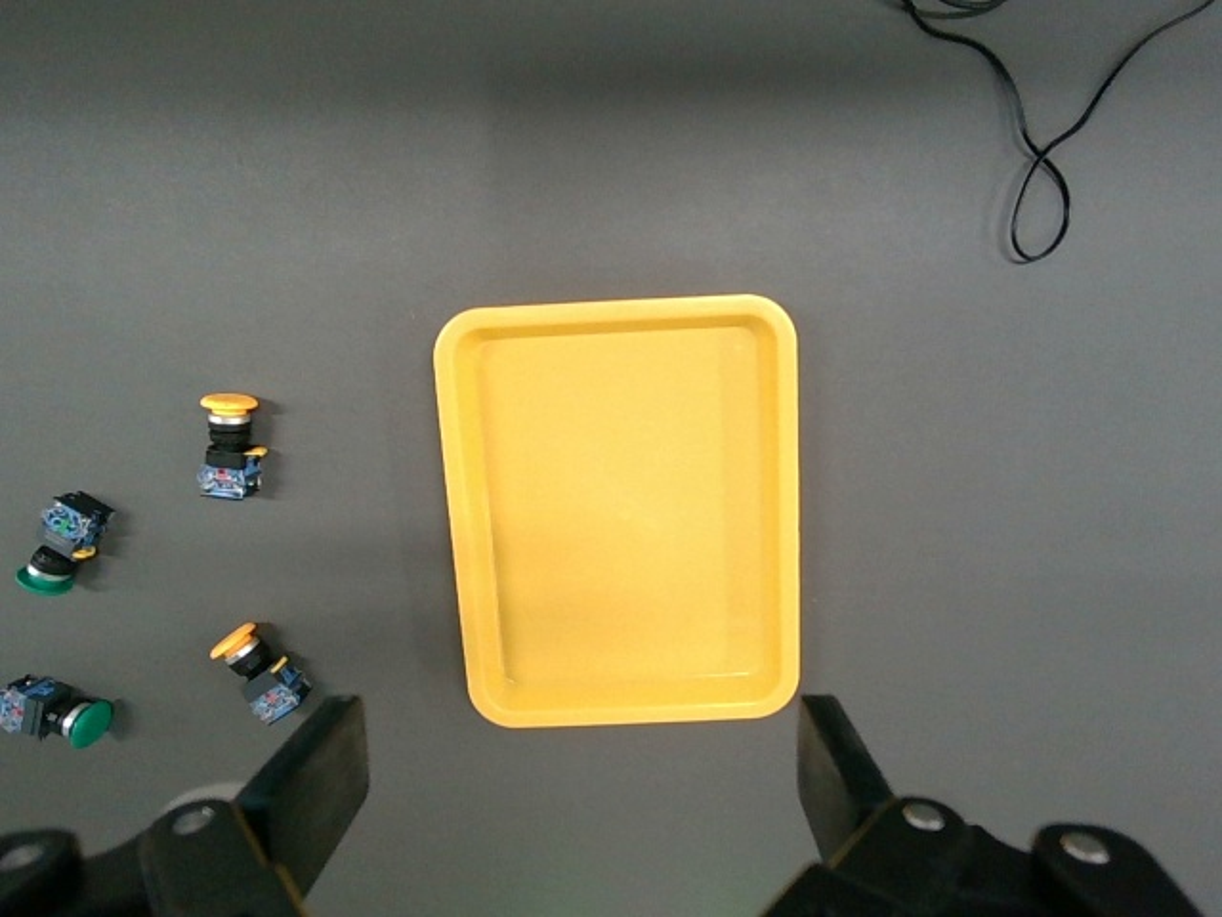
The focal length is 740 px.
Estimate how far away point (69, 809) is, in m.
0.661
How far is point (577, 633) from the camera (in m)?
0.612
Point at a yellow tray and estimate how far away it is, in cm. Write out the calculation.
Position in the image: (621, 434)
Edge pixels: (613, 303), (633, 721)
Size in pixels = sqrt((633 - 613)**2 + (721 - 303)**2) = 418 px
Real size ~ 33.3 cm
Depth = focal length * real size / size in pixels = 740 * 33.3 / 418 = 59.0 cm
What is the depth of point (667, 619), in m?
0.608
